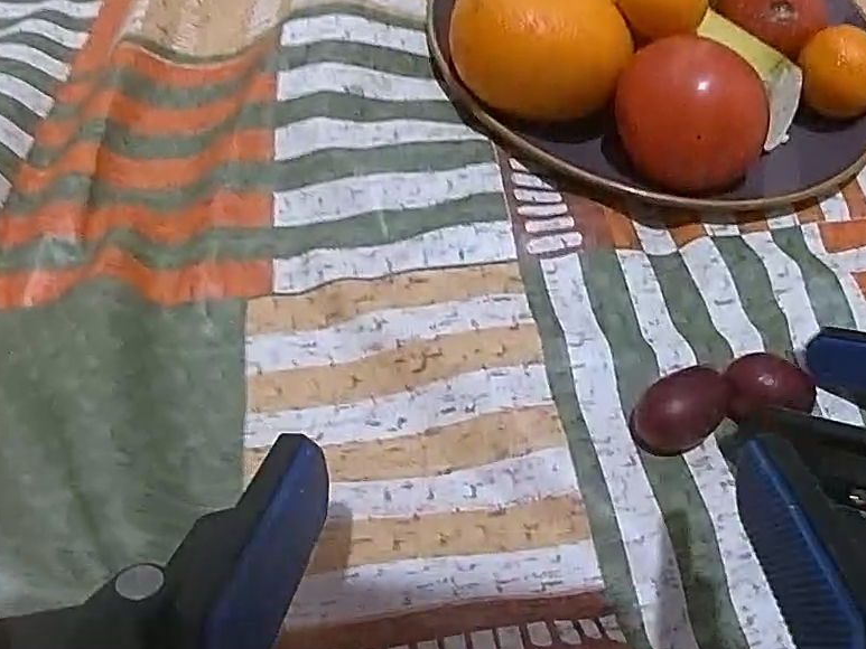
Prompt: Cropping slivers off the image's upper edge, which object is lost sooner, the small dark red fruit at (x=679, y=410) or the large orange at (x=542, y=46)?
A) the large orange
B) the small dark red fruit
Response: A) the large orange

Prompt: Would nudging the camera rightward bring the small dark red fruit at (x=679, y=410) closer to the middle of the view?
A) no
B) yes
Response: B) yes

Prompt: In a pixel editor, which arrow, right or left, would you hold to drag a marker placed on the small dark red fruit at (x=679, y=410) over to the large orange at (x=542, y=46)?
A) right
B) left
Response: B) left

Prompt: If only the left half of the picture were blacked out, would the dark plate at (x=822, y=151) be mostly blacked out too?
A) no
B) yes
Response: A) no

